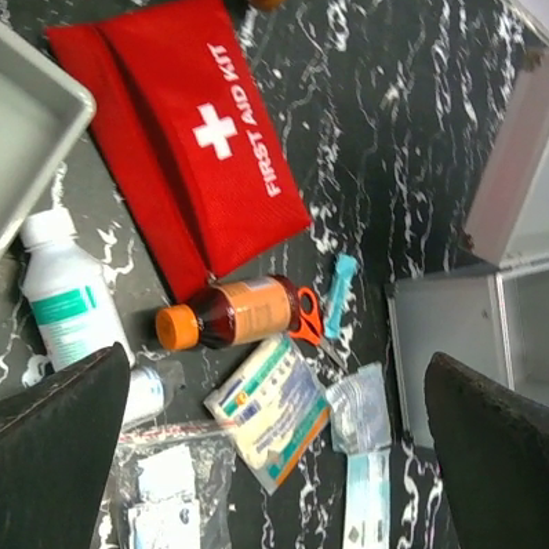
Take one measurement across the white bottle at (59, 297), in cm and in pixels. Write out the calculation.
Physical size ≈ 4.1 cm
Edge pixels: (32, 307), (105, 282)
Size in the image = sqrt((105 - 32)^2 + (307 - 282)^2) = 77 px
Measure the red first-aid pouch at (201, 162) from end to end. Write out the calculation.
Physical size ≈ 18.0 cm
Edge pixels: (131, 12), (247, 259)
Size in the image = sqrt((247 - 131)^2 + (259 - 12)^2) = 273 px
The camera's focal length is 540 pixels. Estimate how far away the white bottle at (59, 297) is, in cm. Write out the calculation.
Depth = focal length * physical size / size in the image = 540 * 4.1 / 77 = 28.8 cm
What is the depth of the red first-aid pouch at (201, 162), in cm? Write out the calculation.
Depth = focal length * physical size / size in the image = 540 * 18.0 / 273 = 35.6 cm
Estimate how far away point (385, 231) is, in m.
0.523
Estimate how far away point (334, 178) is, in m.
0.483
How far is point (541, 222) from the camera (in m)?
0.528
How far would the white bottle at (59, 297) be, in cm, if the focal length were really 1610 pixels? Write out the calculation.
Depth = focal length * physical size / size in the image = 1610 * 4.1 / 77 = 85.7 cm
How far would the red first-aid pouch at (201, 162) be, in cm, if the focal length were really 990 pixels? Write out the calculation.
Depth = focal length * physical size / size in the image = 990 * 18.0 / 273 = 65.3 cm
